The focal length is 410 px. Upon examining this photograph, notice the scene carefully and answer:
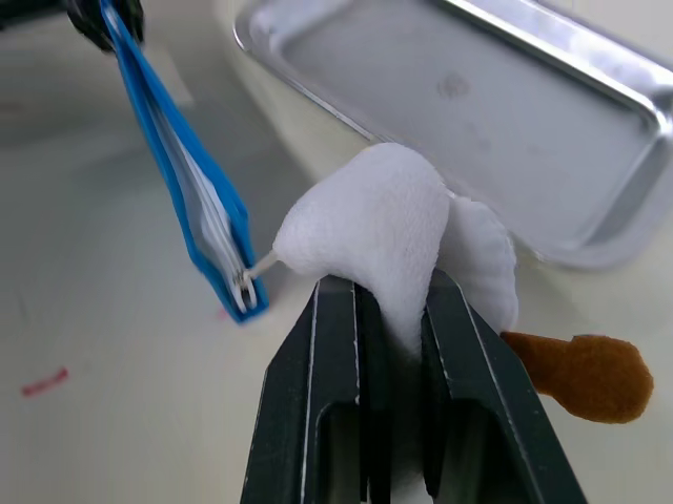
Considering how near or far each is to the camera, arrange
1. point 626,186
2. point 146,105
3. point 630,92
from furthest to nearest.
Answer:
point 630,92
point 626,186
point 146,105

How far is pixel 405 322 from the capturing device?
68 millimetres

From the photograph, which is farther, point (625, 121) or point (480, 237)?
point (625, 121)

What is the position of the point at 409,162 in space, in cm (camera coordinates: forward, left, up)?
(8.9, -1.6, 1.8)

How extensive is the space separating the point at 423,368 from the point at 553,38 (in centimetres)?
36.4

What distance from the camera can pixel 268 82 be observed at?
296mm

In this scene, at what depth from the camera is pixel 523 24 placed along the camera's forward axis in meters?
0.341

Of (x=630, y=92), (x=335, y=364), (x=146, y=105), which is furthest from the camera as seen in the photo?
(x=630, y=92)

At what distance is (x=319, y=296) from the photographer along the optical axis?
0.073 meters

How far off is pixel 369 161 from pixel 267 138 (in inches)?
7.58

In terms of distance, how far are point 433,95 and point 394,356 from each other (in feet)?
0.890

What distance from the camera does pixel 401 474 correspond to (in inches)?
2.70

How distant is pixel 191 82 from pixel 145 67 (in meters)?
0.108

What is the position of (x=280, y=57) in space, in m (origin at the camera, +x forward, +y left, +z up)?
(0.307, 0.041, 0.140)

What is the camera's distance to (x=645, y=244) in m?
0.230

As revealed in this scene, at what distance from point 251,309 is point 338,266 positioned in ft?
0.464

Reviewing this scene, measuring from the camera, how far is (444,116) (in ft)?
0.948

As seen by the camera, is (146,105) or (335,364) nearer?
(335,364)

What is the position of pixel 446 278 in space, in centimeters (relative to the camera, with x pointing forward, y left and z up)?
(7.9, -2.1, -0.6)

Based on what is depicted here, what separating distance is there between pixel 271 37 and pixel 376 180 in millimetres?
285

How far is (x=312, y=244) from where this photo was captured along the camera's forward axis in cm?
8.0

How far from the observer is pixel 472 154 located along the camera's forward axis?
27.2 centimetres

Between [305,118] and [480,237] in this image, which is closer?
[480,237]
